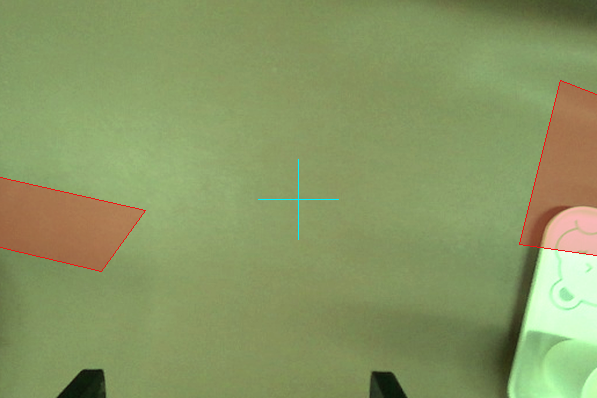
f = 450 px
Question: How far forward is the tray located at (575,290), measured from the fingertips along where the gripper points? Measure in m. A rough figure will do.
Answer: 0.28 m

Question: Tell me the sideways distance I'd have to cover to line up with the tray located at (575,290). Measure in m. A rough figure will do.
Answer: right: 0.32 m

